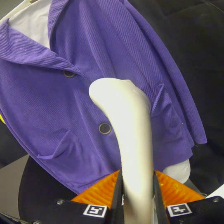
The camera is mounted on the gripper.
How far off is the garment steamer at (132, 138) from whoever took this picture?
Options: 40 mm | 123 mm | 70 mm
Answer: 123 mm
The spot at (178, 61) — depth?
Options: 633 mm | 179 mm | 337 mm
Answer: 633 mm
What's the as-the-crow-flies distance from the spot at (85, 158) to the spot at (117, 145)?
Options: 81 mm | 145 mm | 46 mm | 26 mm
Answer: 81 mm
